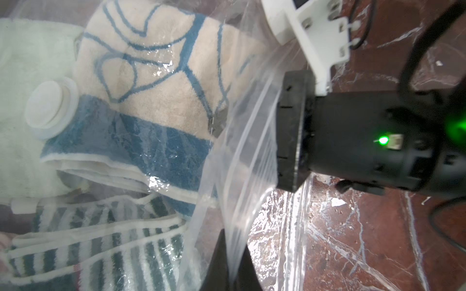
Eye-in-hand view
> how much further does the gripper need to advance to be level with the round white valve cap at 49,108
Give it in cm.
7.6 cm
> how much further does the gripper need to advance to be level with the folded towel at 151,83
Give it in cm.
10.2 cm
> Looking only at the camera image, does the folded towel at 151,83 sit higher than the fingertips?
Yes
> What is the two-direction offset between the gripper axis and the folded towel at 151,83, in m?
Left: 0.077 m, then up: 0.066 m
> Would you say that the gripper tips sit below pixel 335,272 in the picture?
No
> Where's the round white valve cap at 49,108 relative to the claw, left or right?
Left
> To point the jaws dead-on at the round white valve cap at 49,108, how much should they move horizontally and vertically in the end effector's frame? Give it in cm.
Left: 15.7 cm, then up: 5.1 cm
